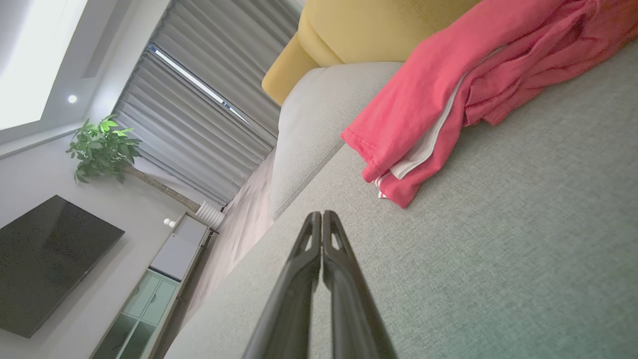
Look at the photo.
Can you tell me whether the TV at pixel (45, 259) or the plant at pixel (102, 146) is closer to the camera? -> The TV is the nearer one.
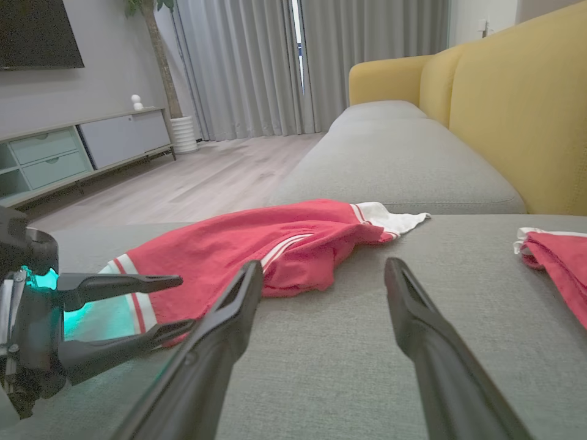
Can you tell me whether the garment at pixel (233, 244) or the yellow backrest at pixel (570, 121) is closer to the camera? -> The garment is the nearer one.
